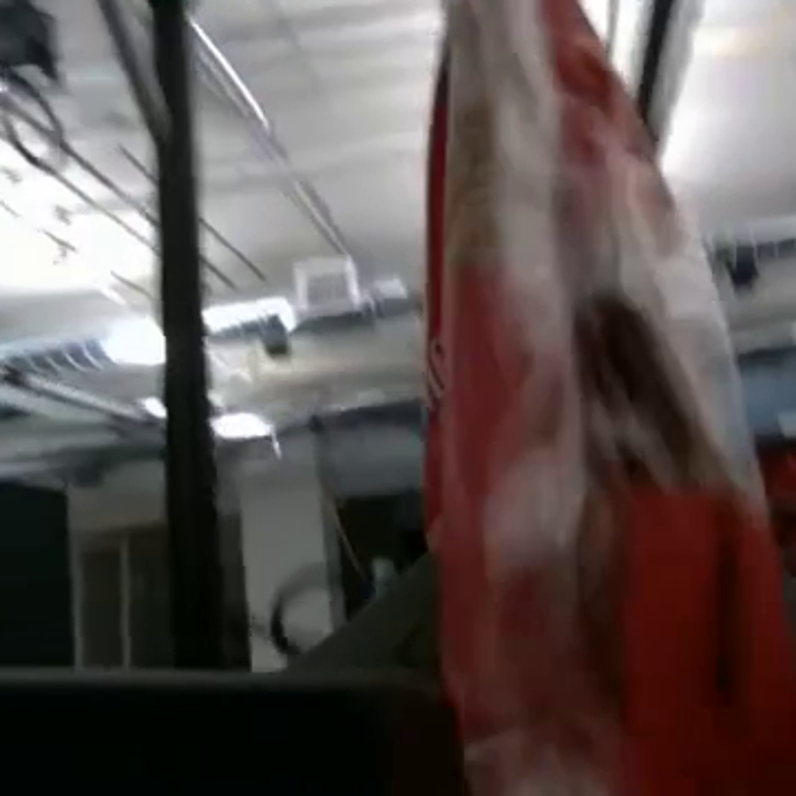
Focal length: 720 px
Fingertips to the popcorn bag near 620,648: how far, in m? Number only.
0.045
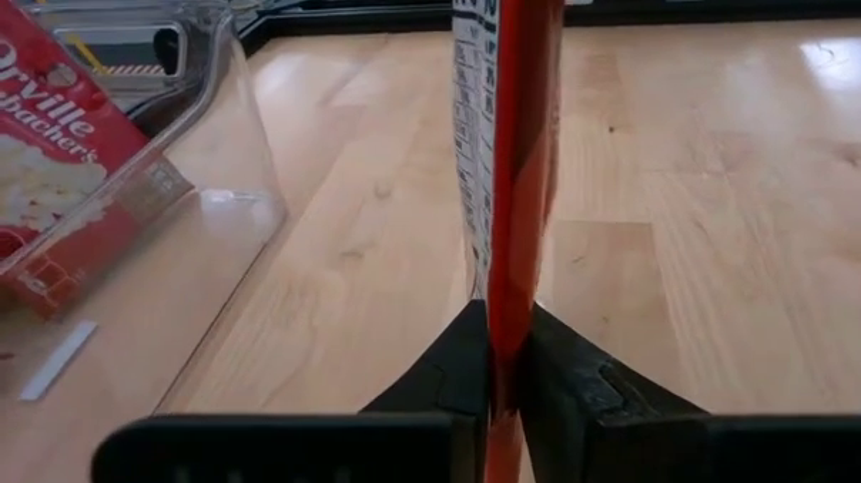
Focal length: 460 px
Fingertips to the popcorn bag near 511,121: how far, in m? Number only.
0.060
